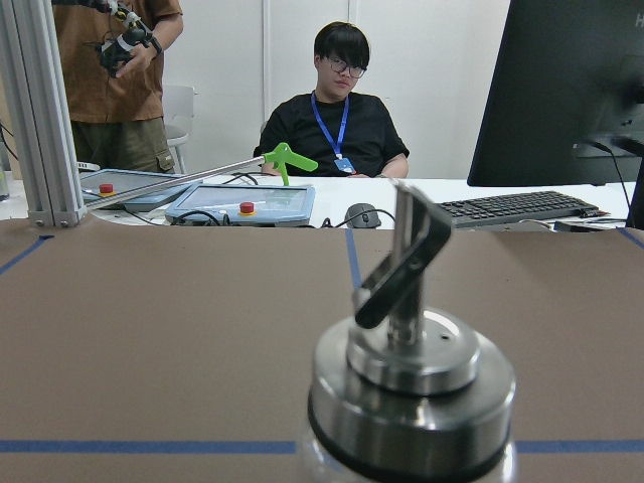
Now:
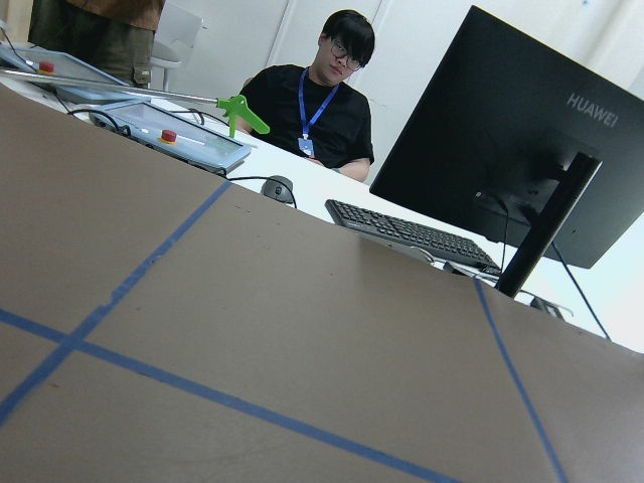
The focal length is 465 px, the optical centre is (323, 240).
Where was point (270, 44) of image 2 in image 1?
[260, 84]
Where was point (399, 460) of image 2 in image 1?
out of view
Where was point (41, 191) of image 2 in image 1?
[228, 309]
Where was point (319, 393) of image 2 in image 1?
[614, 405]
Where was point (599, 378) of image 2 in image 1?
out of view
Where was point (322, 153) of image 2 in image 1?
[361, 165]
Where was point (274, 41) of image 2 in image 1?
[263, 80]
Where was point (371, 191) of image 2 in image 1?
[470, 184]
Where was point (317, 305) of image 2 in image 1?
[526, 316]
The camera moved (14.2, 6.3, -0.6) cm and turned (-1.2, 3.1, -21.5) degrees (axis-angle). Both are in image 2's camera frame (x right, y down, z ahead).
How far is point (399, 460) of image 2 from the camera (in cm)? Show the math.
Match in image 1: out of view, so can't triangulate
Depth by eye ≈ 33.7 cm
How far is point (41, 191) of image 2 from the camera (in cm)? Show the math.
Match in image 1: (228, 309)
Lens distortion: small
Corrected for the turn = (228, 309) rotated by (1.2, -3.1, 21.5) degrees = (185, 255)
Parallax in x = 185 - 41 = 144 px
Pixels from centre = 185 - 323 = -138 px
Depth = (focal length · move right - pixels from centre · move ahead) / parallax = (465 · 14.2 - (-138) · (-0.6)) / 144 = (6603 - 82.8) / 144 = 6520.2 / 144 = 45.3 cm
